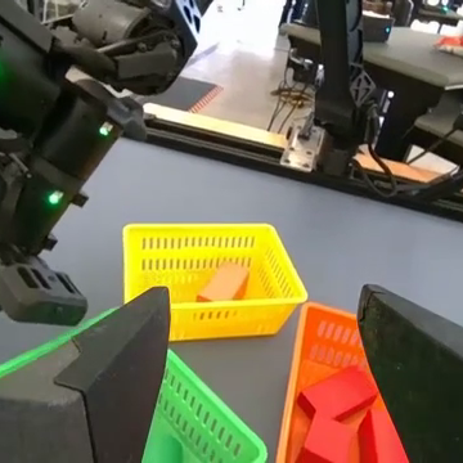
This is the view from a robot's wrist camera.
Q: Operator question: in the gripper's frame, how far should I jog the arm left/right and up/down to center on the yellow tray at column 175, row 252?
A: 6.3 centimeters to the left / 10.7 centimeters down
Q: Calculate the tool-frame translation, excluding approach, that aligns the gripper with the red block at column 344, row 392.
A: 8.3 centimeters to the right / 17.4 centimeters down
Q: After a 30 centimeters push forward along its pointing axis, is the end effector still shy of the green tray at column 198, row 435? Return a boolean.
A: false
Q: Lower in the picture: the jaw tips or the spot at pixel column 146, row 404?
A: the spot at pixel column 146, row 404
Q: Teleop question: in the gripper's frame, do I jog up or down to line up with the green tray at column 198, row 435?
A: down
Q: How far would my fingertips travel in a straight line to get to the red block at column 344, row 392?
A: 25.7 centimeters
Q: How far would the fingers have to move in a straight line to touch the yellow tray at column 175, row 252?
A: 32.4 centimeters
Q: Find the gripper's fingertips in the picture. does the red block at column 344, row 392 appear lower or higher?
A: lower
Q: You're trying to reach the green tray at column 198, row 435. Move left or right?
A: left
